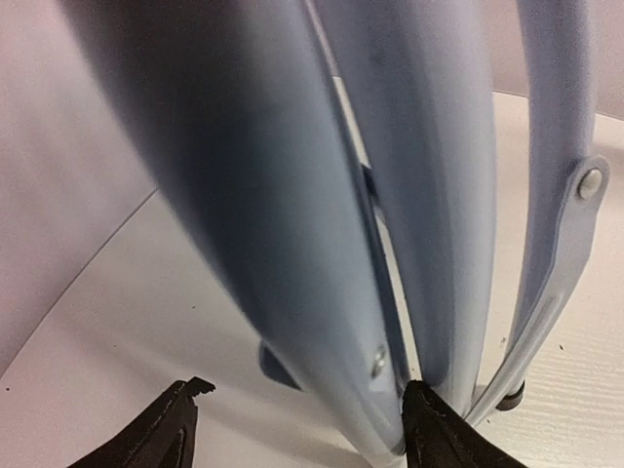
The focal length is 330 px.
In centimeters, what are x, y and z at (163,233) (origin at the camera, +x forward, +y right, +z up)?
(31.7, -14.1, -0.5)

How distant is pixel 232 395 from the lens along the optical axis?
0.190 metres

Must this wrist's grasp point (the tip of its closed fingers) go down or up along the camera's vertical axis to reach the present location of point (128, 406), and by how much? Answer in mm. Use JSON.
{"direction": "down", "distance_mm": 74}

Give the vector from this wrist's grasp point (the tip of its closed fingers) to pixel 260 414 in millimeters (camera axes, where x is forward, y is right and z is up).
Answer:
(85, -25, -60)

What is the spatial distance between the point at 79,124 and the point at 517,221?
43.0 centimetres

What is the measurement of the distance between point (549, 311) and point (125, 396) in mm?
253

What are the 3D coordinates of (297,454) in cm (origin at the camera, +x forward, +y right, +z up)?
(15.8, -0.3, -12.8)

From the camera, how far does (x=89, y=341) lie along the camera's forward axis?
9.30 inches

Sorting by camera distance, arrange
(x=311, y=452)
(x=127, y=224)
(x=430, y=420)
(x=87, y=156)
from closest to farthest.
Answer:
1. (x=430, y=420)
2. (x=311, y=452)
3. (x=87, y=156)
4. (x=127, y=224)

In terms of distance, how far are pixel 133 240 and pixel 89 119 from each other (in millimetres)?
141

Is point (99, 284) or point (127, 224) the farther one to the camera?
point (127, 224)

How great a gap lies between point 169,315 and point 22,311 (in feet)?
0.621

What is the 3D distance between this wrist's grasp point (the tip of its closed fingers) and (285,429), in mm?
101

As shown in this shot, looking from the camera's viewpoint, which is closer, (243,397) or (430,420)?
(430,420)

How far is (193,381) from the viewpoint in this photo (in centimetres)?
20.1

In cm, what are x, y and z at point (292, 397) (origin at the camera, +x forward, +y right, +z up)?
(18.4, -0.6, -10.2)

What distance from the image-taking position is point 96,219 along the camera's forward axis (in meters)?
0.329

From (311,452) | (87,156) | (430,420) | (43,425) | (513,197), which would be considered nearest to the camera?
(430,420)

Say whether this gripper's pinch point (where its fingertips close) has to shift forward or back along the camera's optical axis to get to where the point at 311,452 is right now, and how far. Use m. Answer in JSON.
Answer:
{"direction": "forward", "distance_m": 0.064}

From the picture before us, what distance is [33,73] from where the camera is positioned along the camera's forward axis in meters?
0.222

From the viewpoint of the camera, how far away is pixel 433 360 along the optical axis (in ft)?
0.249

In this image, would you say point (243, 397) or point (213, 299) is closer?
point (243, 397)

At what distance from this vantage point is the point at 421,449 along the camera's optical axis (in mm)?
75

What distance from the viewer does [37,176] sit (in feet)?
0.837

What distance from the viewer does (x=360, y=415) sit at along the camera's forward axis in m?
0.073

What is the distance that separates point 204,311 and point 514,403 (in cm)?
22.1

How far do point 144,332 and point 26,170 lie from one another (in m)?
0.200
